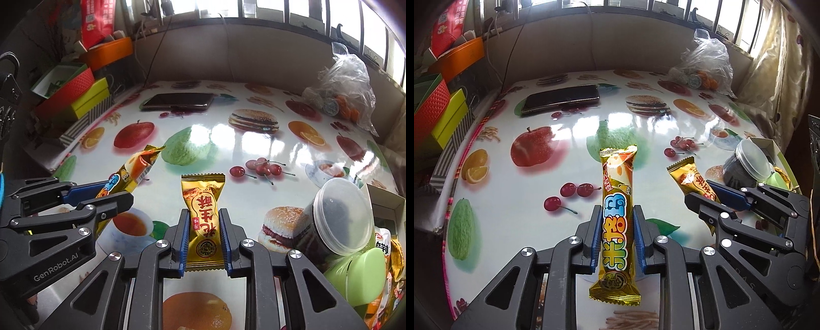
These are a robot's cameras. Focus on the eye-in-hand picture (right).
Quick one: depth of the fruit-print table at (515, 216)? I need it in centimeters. 15.0 cm
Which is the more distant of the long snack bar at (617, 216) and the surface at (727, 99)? the surface at (727, 99)
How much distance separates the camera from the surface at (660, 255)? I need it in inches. 2.8 in
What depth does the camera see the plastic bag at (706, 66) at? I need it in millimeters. 327 mm
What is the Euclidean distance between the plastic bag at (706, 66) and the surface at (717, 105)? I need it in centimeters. 12.7 cm
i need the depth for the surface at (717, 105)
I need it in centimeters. 35.0 cm
